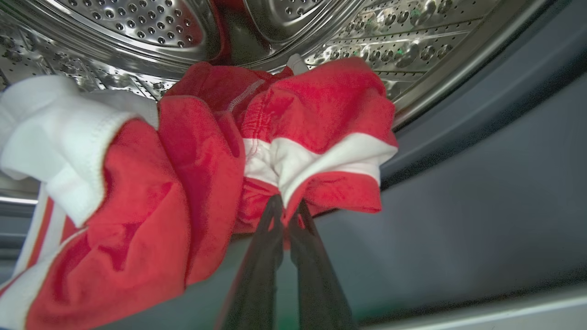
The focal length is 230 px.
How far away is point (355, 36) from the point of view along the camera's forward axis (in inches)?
11.82

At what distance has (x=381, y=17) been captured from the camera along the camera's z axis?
268 millimetres

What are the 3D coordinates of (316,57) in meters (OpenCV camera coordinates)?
(0.038, -0.162, 0.354)

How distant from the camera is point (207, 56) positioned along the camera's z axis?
354mm

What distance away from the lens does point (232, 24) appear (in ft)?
1.10

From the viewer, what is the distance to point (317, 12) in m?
0.33

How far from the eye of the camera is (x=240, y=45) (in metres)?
0.36

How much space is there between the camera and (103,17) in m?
0.28

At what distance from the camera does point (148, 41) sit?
316mm

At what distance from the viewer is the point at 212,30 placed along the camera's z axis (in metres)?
0.33
